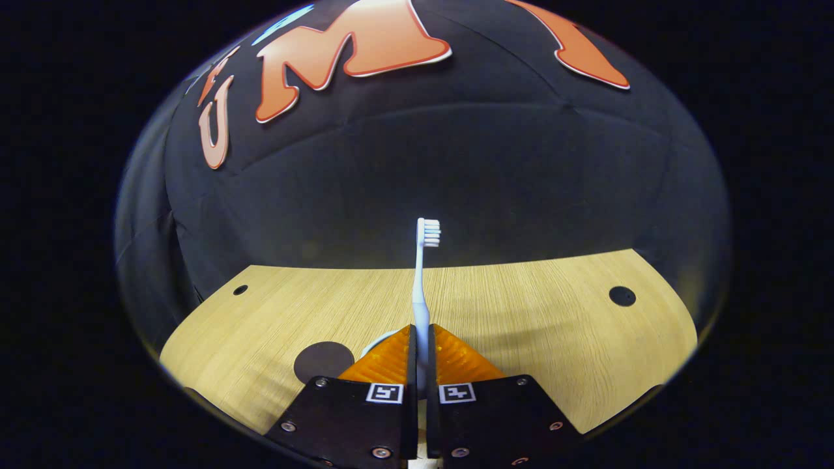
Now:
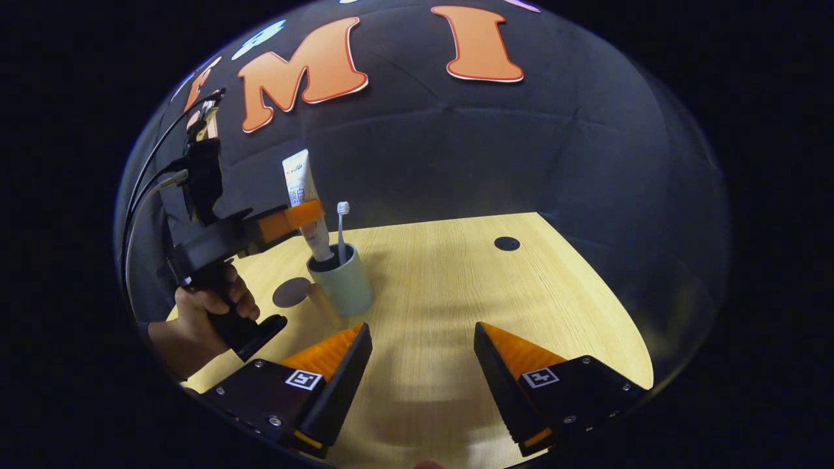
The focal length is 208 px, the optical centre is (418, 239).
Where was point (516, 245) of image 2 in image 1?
[632, 298]
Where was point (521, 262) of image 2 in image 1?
[644, 323]
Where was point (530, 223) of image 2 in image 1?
[634, 265]
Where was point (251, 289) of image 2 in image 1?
[263, 342]
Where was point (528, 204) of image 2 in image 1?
[627, 240]
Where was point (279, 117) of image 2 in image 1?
[307, 98]
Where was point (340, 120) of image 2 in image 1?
[404, 102]
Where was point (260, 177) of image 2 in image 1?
[282, 186]
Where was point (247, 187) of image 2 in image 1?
[263, 198]
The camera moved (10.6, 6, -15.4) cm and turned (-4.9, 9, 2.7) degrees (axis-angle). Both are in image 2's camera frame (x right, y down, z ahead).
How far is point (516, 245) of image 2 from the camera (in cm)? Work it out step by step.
Same point in image 1: (632, 298)
Lens distortion: too large to triangulate
Depth by eye ≈ 39.4 cm
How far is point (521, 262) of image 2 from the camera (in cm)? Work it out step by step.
Same point in image 1: (644, 323)
Lens distortion: too large to triangulate
Depth by eye ≈ 34.7 cm
